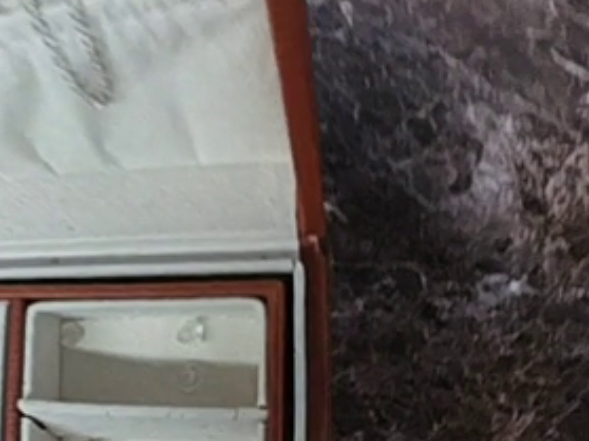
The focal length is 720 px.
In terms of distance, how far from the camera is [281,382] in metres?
0.145

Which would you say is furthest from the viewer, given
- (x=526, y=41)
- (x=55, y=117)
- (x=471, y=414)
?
(x=526, y=41)

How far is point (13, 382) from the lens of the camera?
0.148m

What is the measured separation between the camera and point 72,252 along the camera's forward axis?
15.5 cm

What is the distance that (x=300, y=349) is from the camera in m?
0.147

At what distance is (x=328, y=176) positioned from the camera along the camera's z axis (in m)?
0.222

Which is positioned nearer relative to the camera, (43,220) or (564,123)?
(43,220)

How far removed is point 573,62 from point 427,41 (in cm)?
4.9

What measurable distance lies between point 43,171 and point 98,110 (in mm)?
26

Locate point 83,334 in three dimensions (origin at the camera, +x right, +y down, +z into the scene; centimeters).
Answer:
(-4.7, 2.6, 15.6)

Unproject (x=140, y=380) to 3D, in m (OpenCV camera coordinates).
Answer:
(-0.034, 0.036, 0.155)

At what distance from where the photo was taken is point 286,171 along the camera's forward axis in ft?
0.517

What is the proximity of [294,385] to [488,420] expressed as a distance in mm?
79

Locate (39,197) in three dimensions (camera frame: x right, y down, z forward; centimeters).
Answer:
(-5.9, -0.6, 15.9)

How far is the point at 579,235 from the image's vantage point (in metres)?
0.209

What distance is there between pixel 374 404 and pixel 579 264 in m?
0.074

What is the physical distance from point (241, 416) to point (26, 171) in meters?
0.071

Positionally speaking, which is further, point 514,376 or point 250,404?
point 514,376

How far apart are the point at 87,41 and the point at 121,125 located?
0.97 inches

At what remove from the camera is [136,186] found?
15.8cm

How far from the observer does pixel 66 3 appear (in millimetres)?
115

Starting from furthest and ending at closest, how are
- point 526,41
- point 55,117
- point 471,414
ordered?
1. point 526,41
2. point 471,414
3. point 55,117

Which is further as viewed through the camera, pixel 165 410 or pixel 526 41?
pixel 526 41
